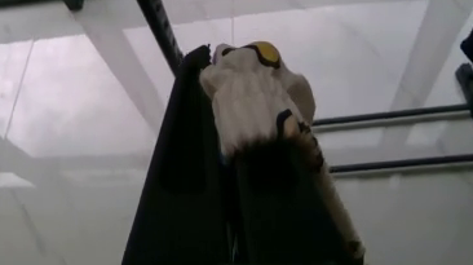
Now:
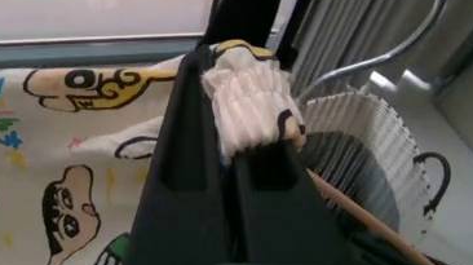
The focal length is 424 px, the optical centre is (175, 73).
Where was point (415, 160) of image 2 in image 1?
out of view
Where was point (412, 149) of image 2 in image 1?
out of view
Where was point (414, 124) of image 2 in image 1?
out of view
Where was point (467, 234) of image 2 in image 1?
out of view
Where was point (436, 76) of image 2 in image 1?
out of view
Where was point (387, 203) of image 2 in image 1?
out of view
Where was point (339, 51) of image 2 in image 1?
out of view
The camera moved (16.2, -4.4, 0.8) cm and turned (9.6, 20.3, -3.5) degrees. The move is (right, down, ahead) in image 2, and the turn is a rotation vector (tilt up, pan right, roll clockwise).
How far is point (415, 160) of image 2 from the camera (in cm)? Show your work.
Match in image 1: out of view, so can't triangulate
Depth ~ 100.7 cm
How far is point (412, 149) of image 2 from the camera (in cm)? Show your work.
Match in image 1: out of view, so can't triangulate
Depth ~ 102.7 cm
